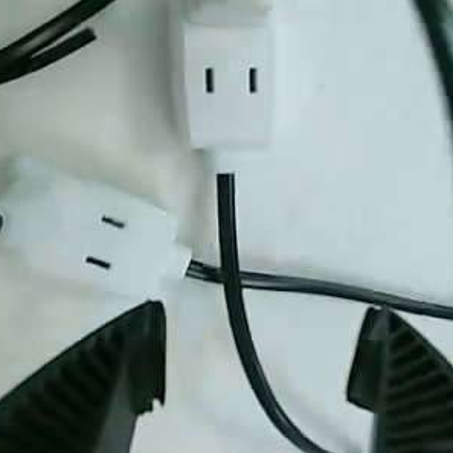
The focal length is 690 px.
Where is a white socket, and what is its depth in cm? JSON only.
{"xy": [226, 66], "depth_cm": 19.4}
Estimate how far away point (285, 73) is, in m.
0.218
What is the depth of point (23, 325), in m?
0.211
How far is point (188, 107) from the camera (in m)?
0.197
